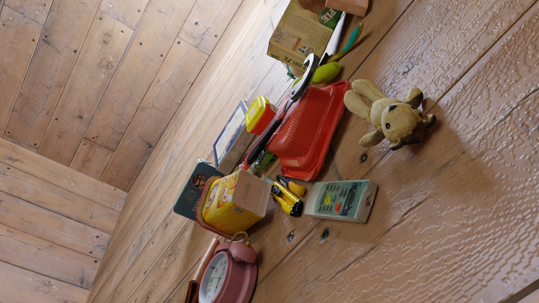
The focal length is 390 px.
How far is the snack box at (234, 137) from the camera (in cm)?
111.7
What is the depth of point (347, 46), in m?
0.753
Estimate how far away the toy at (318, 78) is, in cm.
76.4
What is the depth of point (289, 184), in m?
0.700
